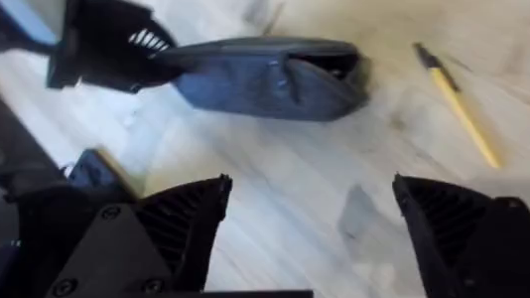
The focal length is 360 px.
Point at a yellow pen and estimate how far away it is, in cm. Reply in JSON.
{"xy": [459, 106], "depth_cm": 35.7}
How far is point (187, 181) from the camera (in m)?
0.483
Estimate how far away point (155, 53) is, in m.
0.383
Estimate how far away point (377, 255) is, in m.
0.384
